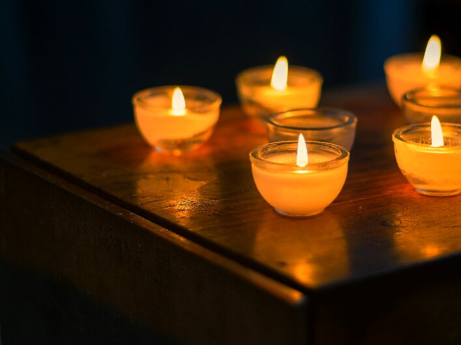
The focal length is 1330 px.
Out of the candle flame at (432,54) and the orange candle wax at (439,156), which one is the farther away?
The more distant is the candle flame.
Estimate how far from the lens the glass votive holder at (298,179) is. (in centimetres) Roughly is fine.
About 77 centimetres from the camera.
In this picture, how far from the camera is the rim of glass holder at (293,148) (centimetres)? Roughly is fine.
That's 82 centimetres.
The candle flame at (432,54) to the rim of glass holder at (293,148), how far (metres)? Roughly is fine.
They're about 0.24 metres apart.
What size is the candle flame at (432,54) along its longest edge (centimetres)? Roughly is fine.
close to 3 centimetres
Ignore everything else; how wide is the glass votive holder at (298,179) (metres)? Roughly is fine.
Around 0.06 metres, I'd say.
